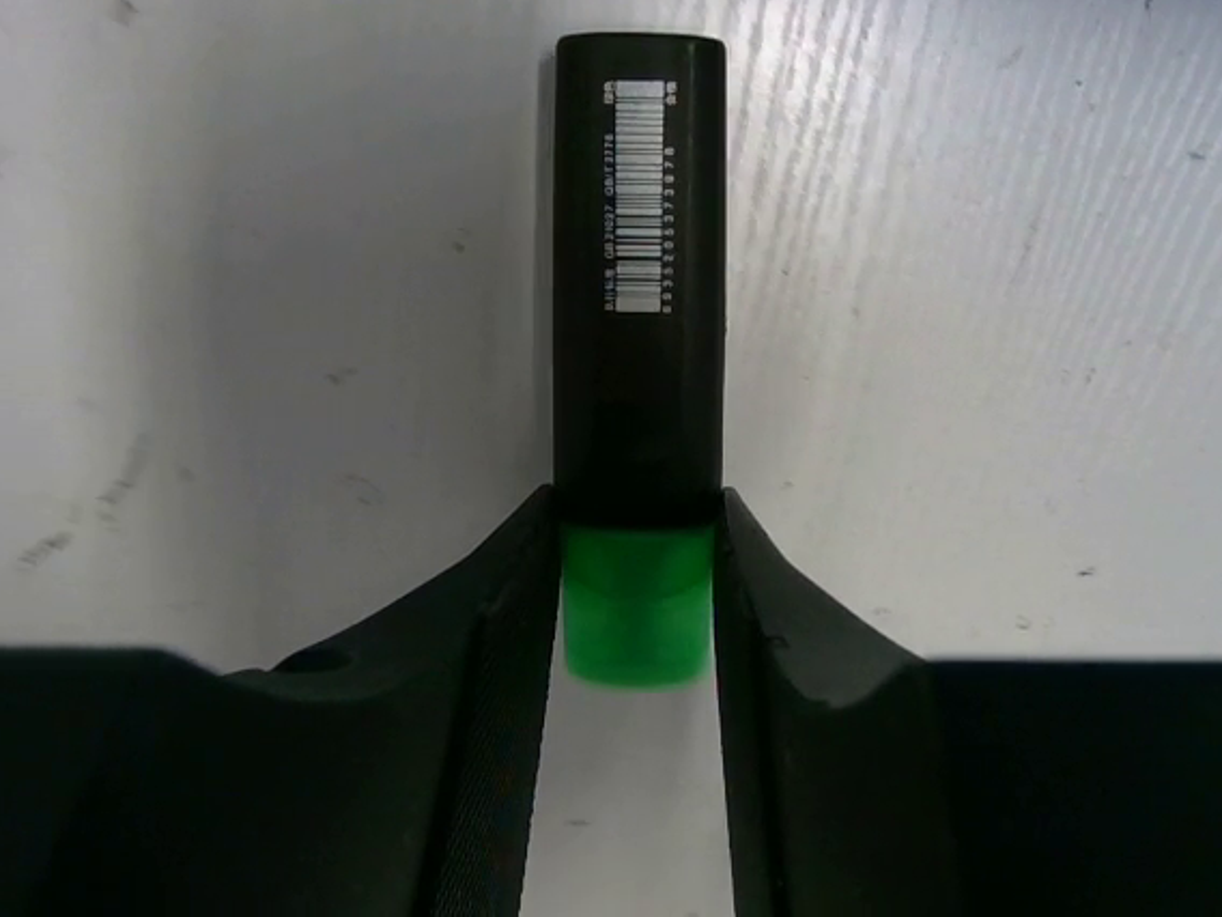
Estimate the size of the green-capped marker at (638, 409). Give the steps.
Actual size ≈ 10.1 cm
Endpoints: (638, 35), (638, 687)
Size in pixels = 687 − 35 = 652 px
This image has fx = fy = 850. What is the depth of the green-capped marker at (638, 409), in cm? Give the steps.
Distance = focal length × actual size ÷ size in pixels = 850 × 10.1 ÷ 652 = 13.2 cm
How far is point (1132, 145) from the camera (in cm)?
14.0
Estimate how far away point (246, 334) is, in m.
0.137
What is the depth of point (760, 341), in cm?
14.6
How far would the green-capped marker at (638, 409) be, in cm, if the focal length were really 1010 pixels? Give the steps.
Distance = focal length × actual size ÷ size in pixels = 1010 × 10.1 ÷ 652 = 15.6 cm
